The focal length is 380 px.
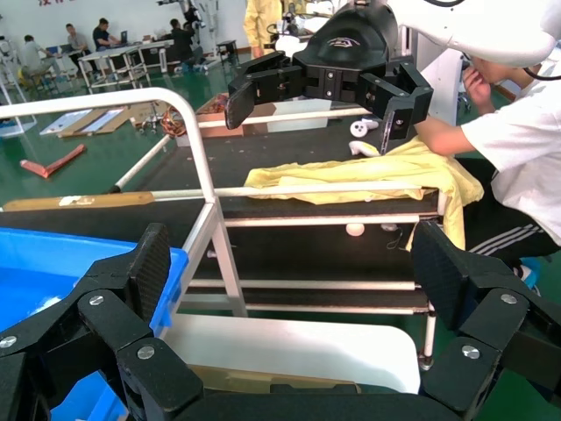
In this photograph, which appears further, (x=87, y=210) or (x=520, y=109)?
(x=520, y=109)

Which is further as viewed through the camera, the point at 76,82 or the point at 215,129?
the point at 76,82

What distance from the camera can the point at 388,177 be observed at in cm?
110.9

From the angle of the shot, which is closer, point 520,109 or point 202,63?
point 520,109

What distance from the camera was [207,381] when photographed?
64.3 centimetres

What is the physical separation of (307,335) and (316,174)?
57.0 centimetres

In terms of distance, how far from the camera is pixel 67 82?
20.463ft

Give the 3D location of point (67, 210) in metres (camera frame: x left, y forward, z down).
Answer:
(0.463, 0.813, -0.001)

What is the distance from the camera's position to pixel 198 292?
1.20 meters

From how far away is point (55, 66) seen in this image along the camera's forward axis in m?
6.04

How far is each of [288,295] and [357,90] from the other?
1.28m

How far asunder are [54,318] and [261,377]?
0.59m

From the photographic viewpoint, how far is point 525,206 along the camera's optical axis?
147.1 cm

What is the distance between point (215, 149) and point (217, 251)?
2.942 ft

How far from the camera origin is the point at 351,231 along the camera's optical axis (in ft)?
5.16

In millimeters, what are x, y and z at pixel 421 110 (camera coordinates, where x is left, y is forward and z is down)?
(-107, 294, -77)

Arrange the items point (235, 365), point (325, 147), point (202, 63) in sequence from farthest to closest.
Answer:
1. point (202, 63)
2. point (325, 147)
3. point (235, 365)

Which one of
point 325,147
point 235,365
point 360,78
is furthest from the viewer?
point 325,147

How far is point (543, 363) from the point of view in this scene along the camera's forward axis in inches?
3.94

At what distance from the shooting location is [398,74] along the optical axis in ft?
1.08

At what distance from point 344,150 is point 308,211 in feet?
1.45

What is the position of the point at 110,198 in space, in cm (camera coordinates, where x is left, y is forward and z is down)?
(37.8, 83.2, -2.6)

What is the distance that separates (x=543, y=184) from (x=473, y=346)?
1.59m
